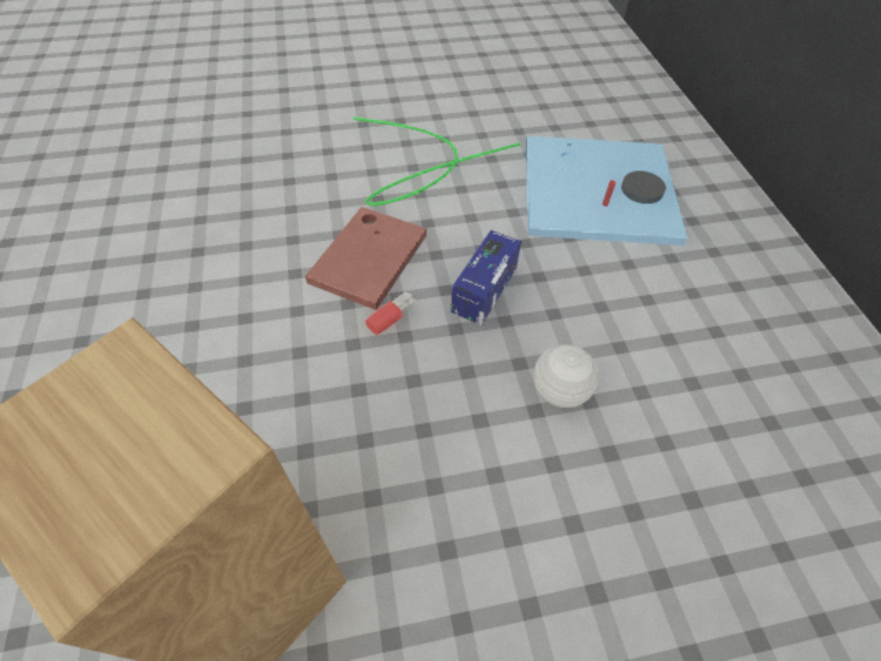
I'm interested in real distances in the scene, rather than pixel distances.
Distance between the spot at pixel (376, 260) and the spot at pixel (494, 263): 9.9 cm
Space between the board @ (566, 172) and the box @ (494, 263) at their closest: 4.2 cm
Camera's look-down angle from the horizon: 54°
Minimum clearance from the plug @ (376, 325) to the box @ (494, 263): 2.8 cm
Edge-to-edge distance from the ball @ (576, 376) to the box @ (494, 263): 5.6 cm
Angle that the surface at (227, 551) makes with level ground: 90°
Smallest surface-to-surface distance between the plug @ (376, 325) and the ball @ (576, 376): 10.7 cm
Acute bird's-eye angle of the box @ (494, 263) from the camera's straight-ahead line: 26°
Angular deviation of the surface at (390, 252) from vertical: 90°
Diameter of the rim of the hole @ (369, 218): 1.3 cm
